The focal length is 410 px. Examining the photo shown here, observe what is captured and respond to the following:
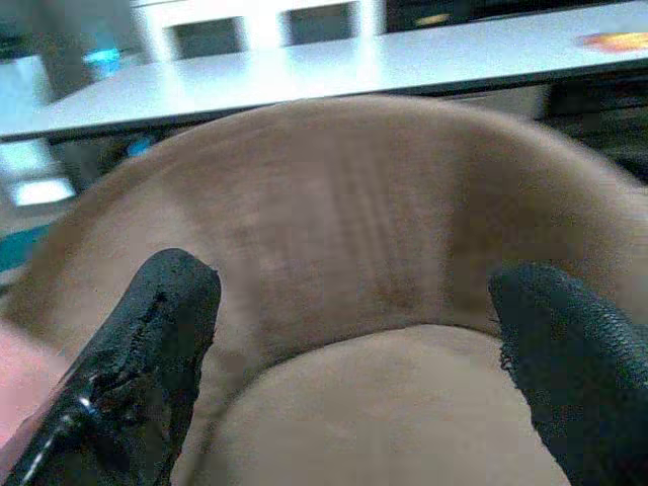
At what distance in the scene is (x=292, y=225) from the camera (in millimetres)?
601

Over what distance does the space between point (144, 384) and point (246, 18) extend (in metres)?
1.333

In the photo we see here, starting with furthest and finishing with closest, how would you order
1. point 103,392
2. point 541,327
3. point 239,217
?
point 239,217 → point 541,327 → point 103,392

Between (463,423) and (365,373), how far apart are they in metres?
0.152

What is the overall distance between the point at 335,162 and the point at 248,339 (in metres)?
0.294

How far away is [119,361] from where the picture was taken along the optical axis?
0.061 meters

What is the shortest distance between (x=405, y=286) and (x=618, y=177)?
0.324m

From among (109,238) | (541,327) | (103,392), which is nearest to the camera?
(103,392)

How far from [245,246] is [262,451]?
27.2 cm

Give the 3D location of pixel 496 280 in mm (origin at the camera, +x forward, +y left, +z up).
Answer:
(103, -44, -10)

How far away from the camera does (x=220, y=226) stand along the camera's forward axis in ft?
1.877

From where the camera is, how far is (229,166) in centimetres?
58.7

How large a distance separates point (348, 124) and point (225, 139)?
0.612 ft

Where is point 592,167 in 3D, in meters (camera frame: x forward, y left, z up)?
(0.547, -0.362, 0.097)

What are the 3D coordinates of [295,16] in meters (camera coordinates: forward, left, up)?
(1.201, 0.084, 0.656)

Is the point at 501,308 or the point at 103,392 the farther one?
the point at 501,308

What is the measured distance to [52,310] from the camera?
0.433 metres

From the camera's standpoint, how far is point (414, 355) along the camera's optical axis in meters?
0.634

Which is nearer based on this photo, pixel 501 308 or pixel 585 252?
pixel 501 308

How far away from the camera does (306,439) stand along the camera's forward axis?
53.3 centimetres

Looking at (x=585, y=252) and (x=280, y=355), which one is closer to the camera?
(x=585, y=252)

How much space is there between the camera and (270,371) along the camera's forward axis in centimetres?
64.8

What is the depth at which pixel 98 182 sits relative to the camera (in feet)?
1.874
